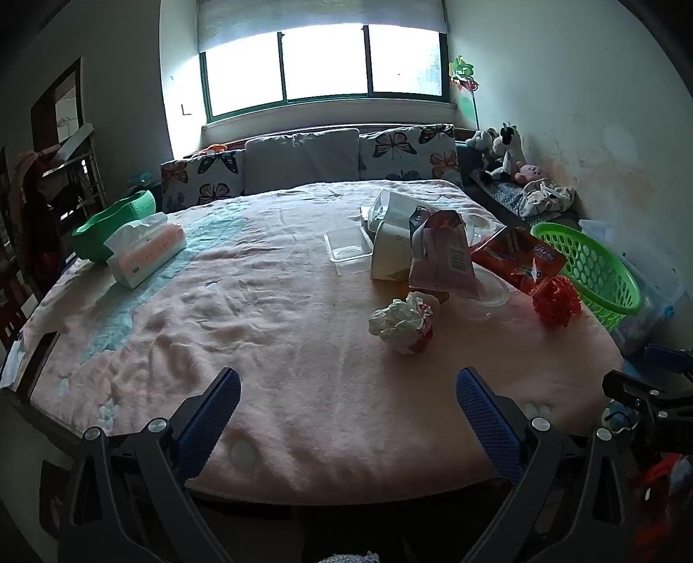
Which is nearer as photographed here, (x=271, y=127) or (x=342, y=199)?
(x=342, y=199)

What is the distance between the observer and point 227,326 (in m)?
0.275

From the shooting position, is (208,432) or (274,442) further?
(274,442)

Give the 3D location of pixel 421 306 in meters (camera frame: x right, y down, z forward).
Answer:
(0.063, 0.010, 0.217)

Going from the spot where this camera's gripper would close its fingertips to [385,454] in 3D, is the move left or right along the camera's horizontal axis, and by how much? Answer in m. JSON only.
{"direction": "right", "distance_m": 0.028}

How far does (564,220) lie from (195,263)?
4.308 ft

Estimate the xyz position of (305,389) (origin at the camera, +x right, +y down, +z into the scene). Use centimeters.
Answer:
(-3.4, 7.9, 21.1)

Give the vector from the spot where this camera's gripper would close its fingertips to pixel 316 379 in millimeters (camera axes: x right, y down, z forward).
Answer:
(-24, 37, 88)

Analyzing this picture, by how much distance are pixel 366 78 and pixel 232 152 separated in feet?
4.486

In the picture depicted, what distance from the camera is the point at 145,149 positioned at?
1.164m

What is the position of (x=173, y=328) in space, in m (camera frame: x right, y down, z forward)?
(-0.209, 0.041, 0.273)

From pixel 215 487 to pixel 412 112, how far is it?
2304 millimetres

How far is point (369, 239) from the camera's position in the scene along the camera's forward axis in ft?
1.342

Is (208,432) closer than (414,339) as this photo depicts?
Yes

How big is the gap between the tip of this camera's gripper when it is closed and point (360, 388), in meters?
0.091

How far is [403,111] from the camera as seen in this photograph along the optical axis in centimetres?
169.6

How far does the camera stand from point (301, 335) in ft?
0.855

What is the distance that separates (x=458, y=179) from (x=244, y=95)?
1805 millimetres

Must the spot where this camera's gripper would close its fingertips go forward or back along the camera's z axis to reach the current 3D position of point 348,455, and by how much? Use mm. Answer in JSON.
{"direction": "forward", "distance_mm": 33}

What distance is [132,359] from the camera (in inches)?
9.29

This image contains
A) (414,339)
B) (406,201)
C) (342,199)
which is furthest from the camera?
(342,199)

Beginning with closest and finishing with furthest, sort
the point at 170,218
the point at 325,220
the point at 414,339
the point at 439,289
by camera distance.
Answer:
the point at 414,339 < the point at 439,289 < the point at 325,220 < the point at 170,218

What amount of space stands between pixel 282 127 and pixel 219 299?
1924 millimetres

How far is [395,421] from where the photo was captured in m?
0.183

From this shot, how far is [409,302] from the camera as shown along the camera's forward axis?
0.230m

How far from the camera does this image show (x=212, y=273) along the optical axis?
375mm

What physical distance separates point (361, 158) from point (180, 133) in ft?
4.143
